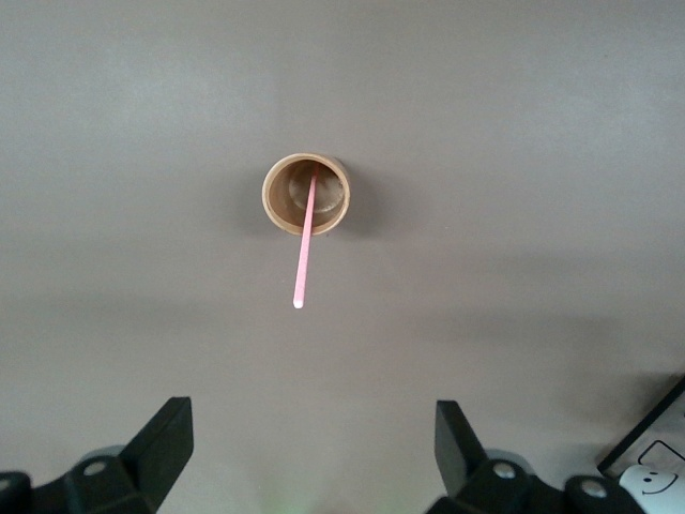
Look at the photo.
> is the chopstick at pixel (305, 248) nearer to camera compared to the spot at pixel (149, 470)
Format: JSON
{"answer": false}
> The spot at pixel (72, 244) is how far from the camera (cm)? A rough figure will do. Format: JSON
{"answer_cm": 55}
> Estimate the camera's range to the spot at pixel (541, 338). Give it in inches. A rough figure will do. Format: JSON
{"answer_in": 22}
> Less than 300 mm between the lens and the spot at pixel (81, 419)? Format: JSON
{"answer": false}
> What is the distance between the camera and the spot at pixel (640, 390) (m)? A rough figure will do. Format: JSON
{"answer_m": 0.56}
